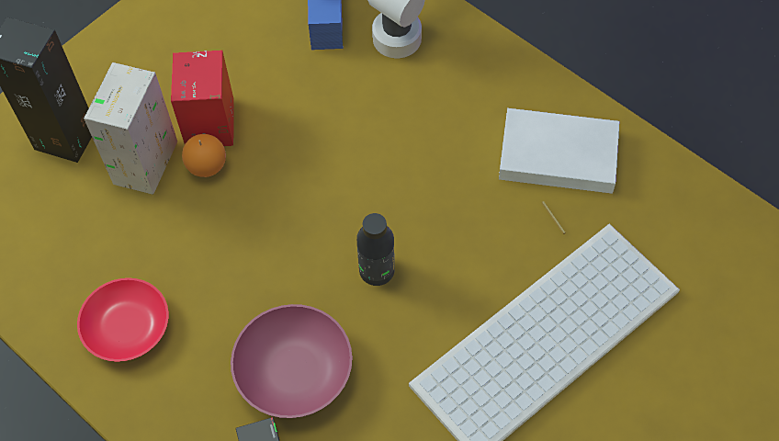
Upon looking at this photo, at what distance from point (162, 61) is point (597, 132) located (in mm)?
655

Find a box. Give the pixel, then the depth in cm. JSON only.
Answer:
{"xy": [42, 89], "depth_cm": 143.6}

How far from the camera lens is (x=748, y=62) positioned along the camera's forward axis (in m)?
2.414

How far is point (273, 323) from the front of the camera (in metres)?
1.445

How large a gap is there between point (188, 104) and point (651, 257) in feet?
2.163

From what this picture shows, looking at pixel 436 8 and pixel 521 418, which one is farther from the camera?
pixel 436 8

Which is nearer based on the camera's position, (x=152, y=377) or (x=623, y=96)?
(x=152, y=377)

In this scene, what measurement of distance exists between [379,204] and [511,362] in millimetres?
296

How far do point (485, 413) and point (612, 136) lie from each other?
17.57 inches

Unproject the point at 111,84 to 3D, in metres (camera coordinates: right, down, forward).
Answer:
(-0.362, -0.178, 1.453)

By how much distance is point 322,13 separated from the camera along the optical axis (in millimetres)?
1640

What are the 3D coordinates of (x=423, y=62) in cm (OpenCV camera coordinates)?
(5.2, -23.6, 167.0)

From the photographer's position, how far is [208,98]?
1.499 m

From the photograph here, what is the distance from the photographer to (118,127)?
142.2 cm

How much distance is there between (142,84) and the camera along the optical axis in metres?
1.453

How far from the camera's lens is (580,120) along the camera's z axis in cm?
158.1

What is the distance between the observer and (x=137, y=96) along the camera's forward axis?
56.83 inches

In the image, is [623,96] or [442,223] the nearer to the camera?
[442,223]
